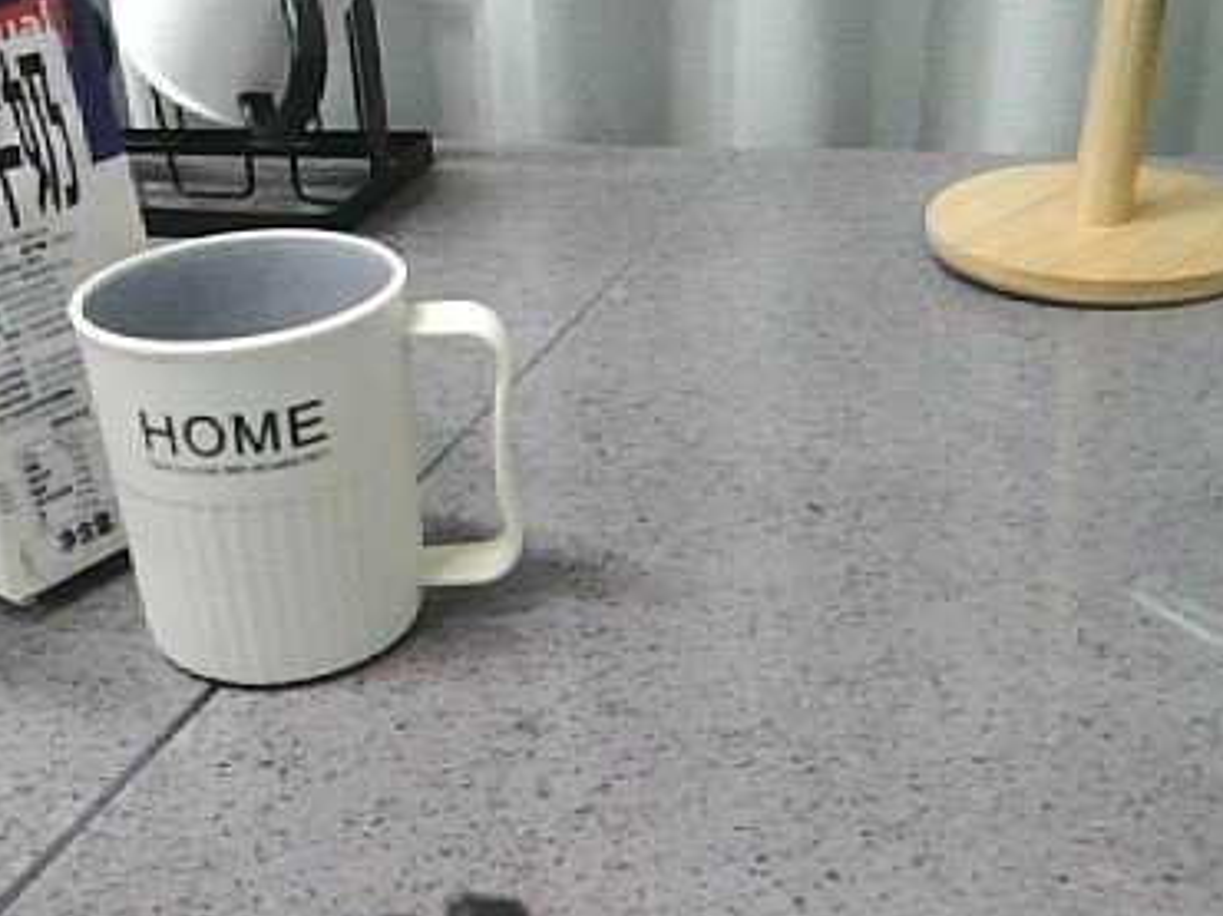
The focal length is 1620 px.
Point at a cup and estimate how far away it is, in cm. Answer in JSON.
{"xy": [249, 348], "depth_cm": 36.8}
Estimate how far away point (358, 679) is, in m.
0.42
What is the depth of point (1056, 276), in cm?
58.5
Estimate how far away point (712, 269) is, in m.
0.65
